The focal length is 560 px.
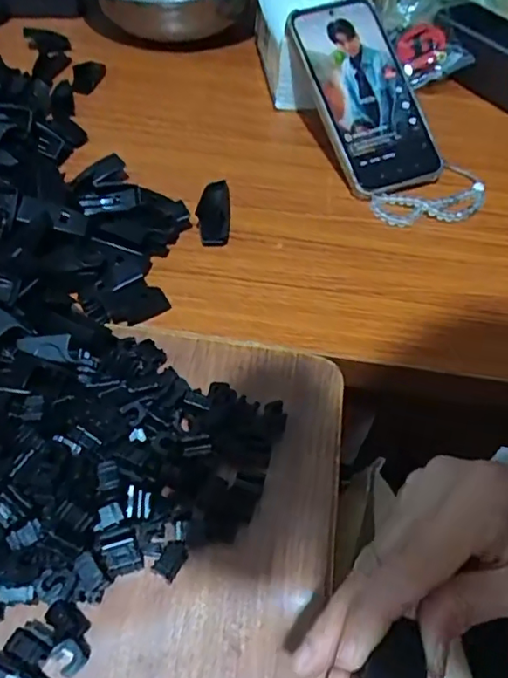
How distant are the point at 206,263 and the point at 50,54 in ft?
1.021

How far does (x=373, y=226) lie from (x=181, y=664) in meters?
0.324

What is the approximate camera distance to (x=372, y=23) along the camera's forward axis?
1.581 feet

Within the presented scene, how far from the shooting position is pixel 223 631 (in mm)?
259

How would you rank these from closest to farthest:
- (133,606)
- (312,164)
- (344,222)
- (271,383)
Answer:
(133,606), (271,383), (344,222), (312,164)

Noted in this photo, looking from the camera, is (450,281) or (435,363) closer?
(435,363)

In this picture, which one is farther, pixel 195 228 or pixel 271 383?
pixel 195 228

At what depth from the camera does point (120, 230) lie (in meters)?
0.373

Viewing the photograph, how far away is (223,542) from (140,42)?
525 mm

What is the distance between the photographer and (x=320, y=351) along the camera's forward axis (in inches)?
14.31

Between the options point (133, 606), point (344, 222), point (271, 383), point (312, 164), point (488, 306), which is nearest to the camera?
point (133, 606)

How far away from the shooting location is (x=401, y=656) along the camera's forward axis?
7.64 inches

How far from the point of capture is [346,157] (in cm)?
45.2

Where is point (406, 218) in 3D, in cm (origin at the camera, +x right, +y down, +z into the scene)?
(11.8, -9.3, 44.1)

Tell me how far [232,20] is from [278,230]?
0.984 feet

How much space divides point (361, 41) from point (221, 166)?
0.514 ft

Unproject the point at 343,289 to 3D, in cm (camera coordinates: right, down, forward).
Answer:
(6.2, -3.5, 39.6)

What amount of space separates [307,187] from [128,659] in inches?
14.11

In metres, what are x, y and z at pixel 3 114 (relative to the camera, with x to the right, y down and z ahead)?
(-0.195, -0.175, 0.434)

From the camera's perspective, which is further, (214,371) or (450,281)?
(450,281)

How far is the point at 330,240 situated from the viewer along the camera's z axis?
424 mm

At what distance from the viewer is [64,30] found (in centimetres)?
59.8

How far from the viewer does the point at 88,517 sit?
0.251m
